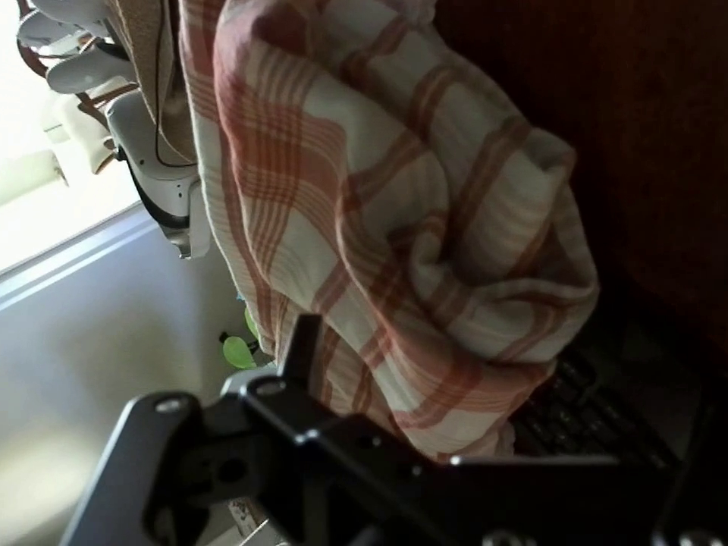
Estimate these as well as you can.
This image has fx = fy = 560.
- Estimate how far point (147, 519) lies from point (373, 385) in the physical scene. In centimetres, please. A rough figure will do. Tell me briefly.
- Around 21 centimetres, point to point.
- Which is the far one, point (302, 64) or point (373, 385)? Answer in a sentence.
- It would be point (373, 385).
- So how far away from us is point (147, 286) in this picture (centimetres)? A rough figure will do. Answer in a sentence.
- I'd estimate 198 centimetres.
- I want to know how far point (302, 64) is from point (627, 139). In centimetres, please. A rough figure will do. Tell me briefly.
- About 9 centimetres.
